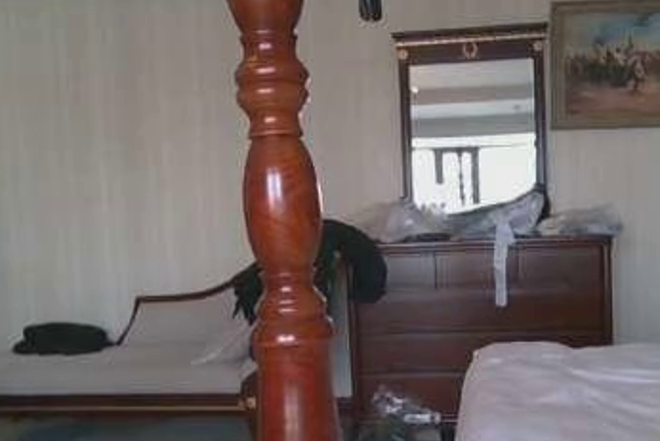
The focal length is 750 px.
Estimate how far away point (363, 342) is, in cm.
341.0
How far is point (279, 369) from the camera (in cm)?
76.4
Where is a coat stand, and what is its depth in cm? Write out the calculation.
Location: (281, 212)
Edges: (242, 187), (315, 181)
Apparent size = √((315 − 242)² + (187 − 181)²) = 73 px
Physical size ≈ 7.1 cm
Depth = focal length × physical size / apparent size = 750 × 7.1 / 73 = 72.9 cm
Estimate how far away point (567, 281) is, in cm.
328.9
